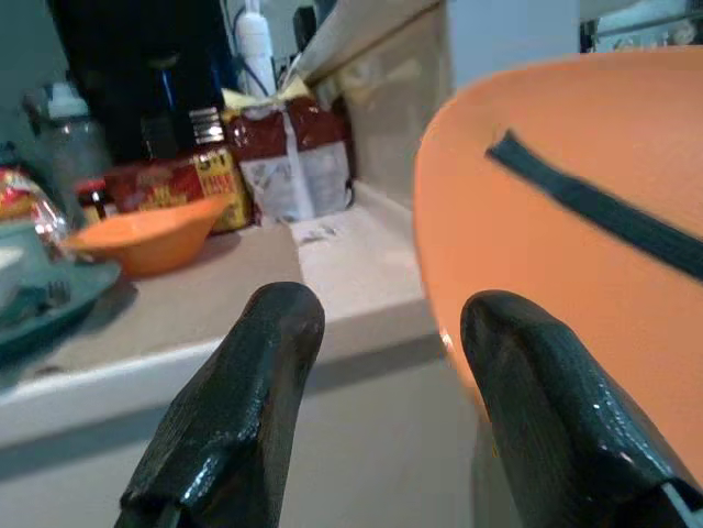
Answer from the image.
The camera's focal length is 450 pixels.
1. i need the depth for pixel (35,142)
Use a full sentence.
The distance from the camera to pixel (35,142) is 26.6 in.
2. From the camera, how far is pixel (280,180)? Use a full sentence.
The camera sees pixel (280,180) at a depth of 24.7 in.
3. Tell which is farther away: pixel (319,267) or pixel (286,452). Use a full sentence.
Seen from the camera, of pixel (319,267) and pixel (286,452) the further one is pixel (319,267).
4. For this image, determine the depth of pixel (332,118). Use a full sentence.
From where the picture was taken, pixel (332,118) is about 24.8 in away.
